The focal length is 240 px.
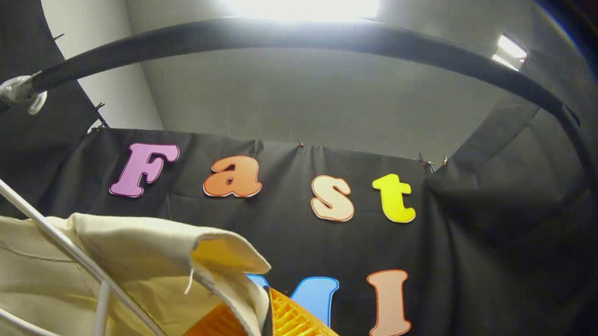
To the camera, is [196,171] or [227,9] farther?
[227,9]

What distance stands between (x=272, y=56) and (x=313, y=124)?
88.7cm

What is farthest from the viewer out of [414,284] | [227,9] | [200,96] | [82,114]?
[200,96]

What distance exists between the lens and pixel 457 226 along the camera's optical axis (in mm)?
727

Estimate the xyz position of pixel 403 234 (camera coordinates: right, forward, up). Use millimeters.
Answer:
(389, 767, -260)

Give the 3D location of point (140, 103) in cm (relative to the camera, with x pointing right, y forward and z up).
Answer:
(-158.9, 194.7, 80.2)

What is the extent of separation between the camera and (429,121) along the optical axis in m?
2.108

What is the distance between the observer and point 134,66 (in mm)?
1650

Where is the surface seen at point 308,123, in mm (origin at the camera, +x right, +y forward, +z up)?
(106, 2358, 509)

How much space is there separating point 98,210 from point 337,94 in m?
2.006

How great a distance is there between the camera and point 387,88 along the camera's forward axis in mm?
1906

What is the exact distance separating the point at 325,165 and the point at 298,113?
1395 millimetres

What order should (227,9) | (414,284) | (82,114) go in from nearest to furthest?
(414,284), (82,114), (227,9)

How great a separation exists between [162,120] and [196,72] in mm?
971

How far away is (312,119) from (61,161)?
2091mm

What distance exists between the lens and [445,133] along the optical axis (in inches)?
85.91

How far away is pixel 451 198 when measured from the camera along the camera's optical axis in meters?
0.795

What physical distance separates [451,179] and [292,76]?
1.586 m

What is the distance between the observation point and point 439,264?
2.130 ft

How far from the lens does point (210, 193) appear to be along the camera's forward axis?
787 mm

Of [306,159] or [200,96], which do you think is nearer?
[306,159]

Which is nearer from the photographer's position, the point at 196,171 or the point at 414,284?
the point at 414,284

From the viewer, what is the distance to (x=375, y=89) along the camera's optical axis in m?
1.938
